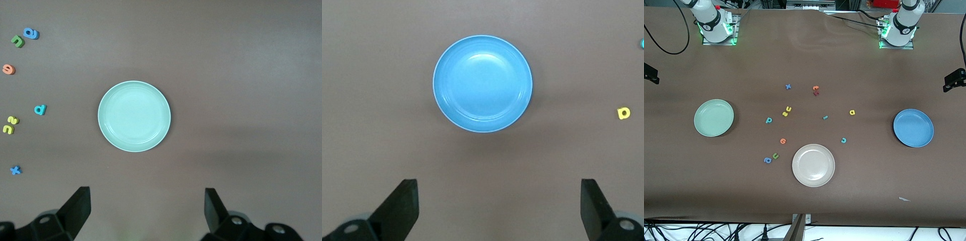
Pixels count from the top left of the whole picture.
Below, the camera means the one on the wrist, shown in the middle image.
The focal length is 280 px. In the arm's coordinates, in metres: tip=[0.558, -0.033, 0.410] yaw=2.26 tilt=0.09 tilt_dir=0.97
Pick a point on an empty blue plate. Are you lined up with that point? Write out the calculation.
Empty blue plate: pixel (483, 84)
Spot straight below the gripper: (507, 76)
Error right in the image ~ -0.051 m
Error up in the image ~ -0.015 m
Image right, in the arm's axes = (cos(yaw), sin(yaw)) = (cos(2.26), sin(2.26)) = (-0.636, 0.772)
Image up, in the arm's axes = (-sin(yaw), cos(yaw)) = (-0.772, -0.636)
Move = error right * image right + error up * image up = -0.051 * (-0.636, 0.772) + (-0.015) * (-0.772, -0.636) = (0.044, -0.030) m
Goal = tip + move = (0.558, -0.033) + (0.044, -0.030) = (0.602, -0.063) m
Distance to move = sqrt(0.044**2 + (-0.030)**2) = 0.053 m
Lined up (within 0.02 m)? 0.053 >= 0.02, so no
